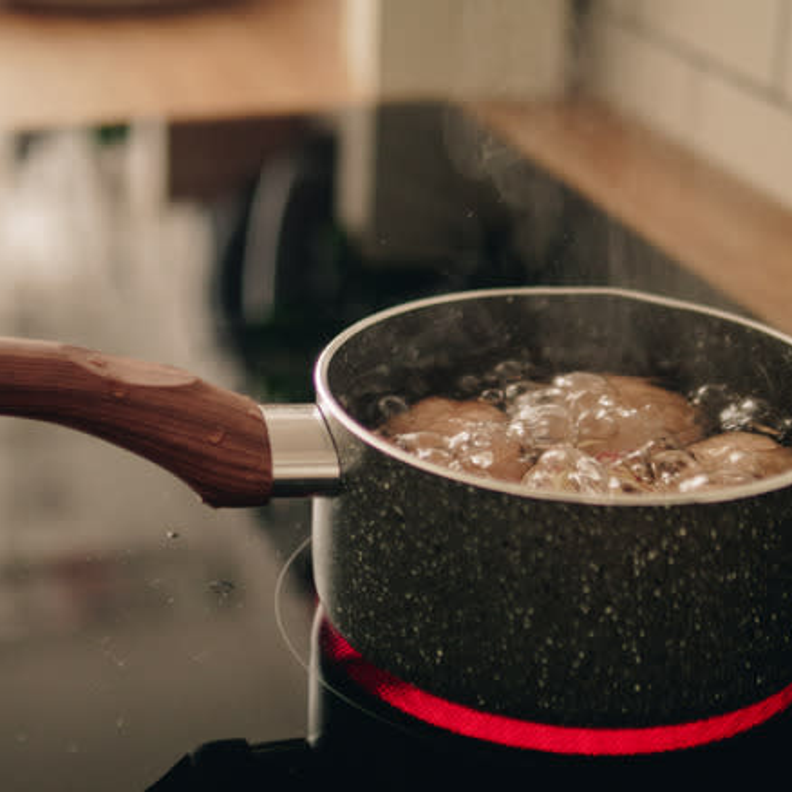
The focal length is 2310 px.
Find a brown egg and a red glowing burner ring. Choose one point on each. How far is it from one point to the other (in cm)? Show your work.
Brown egg: pixel (458, 436), depth ~ 71.6 cm
Red glowing burner ring: pixel (545, 731), depth ~ 66.3 cm
Offset in the image plane ~ 8.6 cm
Depth offset = 71.6 - 66.3 = 5.3 cm
Distance = sqrt(offset in the image plane**2 + depth offset**2) = sqrt(8.6**2 + 5.3**2) = 10.1 cm
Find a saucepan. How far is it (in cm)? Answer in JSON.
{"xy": [416, 514], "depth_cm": 63.9}
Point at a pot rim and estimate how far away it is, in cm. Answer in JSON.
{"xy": [592, 498], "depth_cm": 61.4}
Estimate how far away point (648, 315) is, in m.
0.754
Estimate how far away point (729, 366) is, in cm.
74.1
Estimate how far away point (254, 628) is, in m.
0.734
